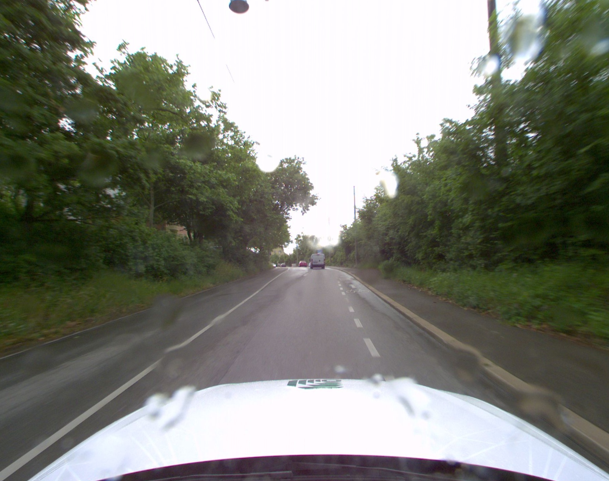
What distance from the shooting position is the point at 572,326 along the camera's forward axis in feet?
16.9

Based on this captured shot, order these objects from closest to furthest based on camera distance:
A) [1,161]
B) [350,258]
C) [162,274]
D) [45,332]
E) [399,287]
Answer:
1. [1,161]
2. [45,332]
3. [399,287]
4. [162,274]
5. [350,258]

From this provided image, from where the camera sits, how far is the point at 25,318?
7702 millimetres

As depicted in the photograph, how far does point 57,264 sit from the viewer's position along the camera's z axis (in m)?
10.1

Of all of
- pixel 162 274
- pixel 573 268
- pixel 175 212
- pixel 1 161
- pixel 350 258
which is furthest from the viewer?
pixel 350 258

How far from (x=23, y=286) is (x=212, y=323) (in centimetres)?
538

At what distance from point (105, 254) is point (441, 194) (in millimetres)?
13097

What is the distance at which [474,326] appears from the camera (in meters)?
6.07

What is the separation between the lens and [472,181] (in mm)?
8984

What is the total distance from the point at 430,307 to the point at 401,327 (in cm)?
184

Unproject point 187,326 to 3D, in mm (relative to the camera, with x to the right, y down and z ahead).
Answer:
(-2843, 2072, 8011)

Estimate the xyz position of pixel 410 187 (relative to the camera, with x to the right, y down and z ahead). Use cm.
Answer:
(460, -224, 1431)

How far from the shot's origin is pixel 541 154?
6425 mm

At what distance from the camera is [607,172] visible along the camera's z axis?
5669 mm

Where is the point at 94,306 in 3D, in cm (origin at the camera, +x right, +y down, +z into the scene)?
(-617, 193, 974)

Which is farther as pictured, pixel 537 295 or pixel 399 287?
pixel 399 287

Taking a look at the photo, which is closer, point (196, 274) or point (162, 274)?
point (162, 274)

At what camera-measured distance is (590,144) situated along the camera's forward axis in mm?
4904

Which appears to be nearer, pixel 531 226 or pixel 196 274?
pixel 531 226

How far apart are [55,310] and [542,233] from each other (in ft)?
38.3

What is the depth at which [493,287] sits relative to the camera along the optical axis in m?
7.22

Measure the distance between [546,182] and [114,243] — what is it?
14.5 meters

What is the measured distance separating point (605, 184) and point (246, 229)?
28.0 meters
